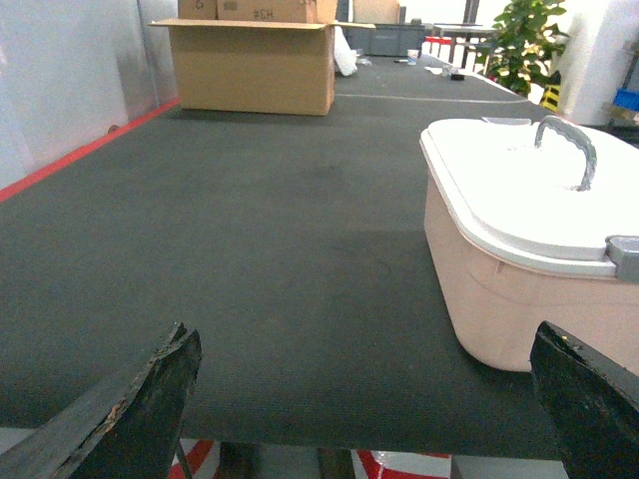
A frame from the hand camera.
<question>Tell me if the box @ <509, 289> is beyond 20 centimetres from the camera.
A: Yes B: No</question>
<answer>A: Yes</answer>
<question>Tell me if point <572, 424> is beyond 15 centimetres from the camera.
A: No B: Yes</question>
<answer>A: No</answer>
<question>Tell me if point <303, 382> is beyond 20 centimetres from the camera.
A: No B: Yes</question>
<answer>B: Yes</answer>
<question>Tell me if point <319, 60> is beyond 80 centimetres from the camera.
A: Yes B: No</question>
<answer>A: Yes</answer>
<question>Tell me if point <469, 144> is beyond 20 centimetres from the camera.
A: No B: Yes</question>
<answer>B: Yes</answer>
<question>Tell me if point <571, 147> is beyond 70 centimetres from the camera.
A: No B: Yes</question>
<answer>A: No</answer>
